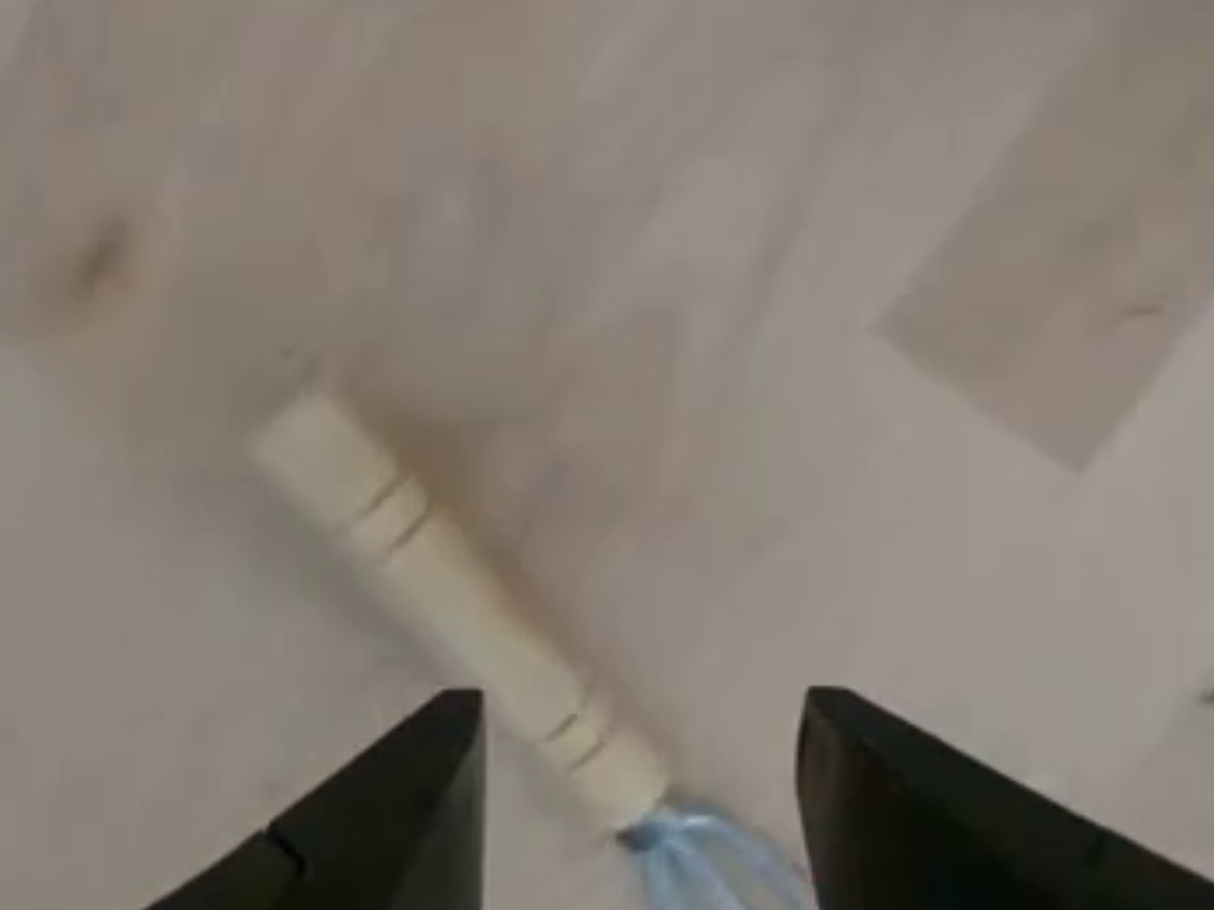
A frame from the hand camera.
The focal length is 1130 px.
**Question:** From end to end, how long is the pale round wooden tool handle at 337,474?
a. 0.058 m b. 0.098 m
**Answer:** b

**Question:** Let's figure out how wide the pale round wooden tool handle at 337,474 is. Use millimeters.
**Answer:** 16 mm

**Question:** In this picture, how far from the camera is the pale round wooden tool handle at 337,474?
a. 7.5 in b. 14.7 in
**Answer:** a

